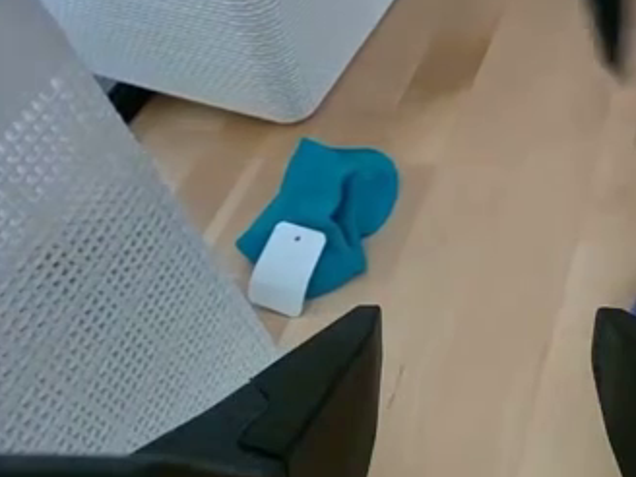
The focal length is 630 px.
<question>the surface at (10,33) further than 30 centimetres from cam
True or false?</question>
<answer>False</answer>
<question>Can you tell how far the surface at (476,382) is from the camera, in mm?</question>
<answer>280 millimetres or so.</answer>
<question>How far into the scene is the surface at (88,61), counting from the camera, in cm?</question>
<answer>It's about 50.9 centimetres away.</answer>
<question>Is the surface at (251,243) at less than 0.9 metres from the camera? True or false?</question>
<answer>True</answer>
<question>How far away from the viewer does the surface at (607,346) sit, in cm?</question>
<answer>Close to 9.1 centimetres.</answer>
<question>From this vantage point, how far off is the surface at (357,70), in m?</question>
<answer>Approximately 0.460 metres.</answer>
